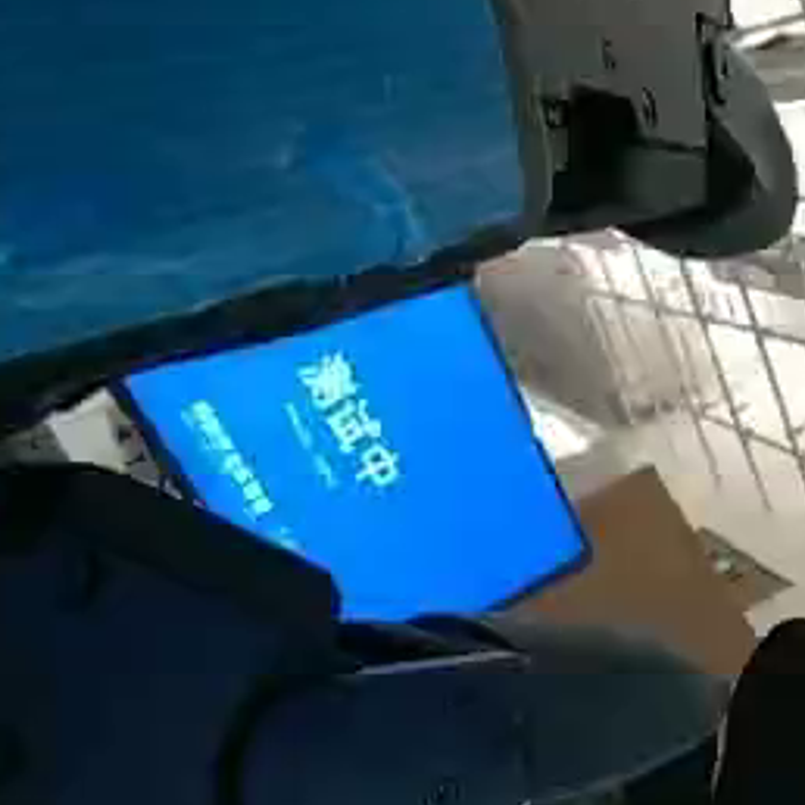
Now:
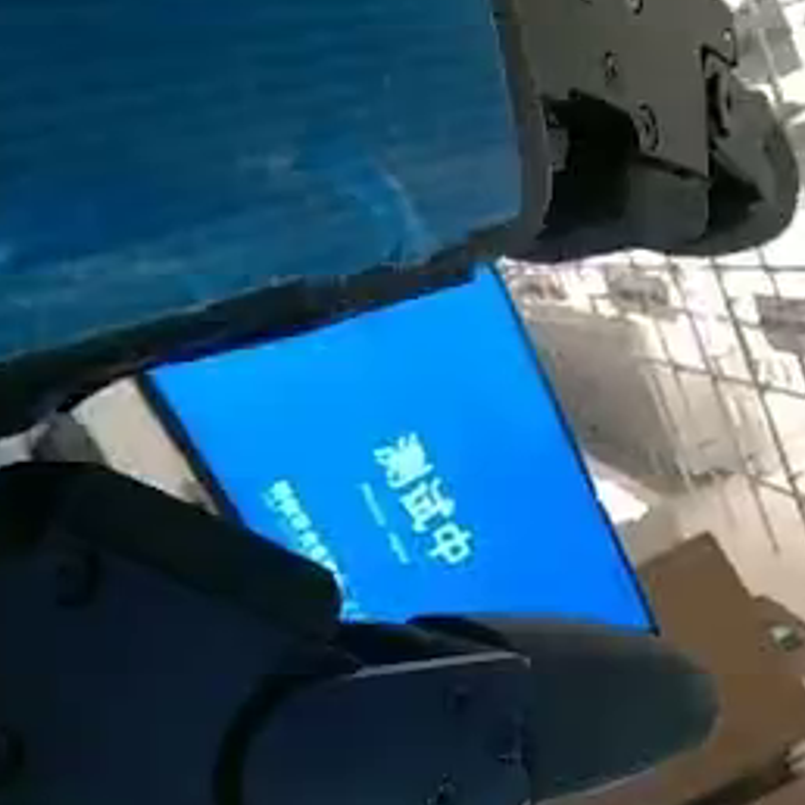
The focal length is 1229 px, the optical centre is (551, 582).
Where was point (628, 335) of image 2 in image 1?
[571, 266]
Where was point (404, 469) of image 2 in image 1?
[329, 389]
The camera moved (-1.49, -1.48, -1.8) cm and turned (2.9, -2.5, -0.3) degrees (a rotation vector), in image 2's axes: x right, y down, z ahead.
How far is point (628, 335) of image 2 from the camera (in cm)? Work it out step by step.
Same point in image 1: (571, 266)
Lens distortion: small
Without the rotation = (571, 266) rotated by (-2.9, 2.5, 0.3) degrees = (626, 331)
Parallax in y = 331 - 335 = -4 px, too small to triangulate
Depth by eye ≈ 542.9 cm
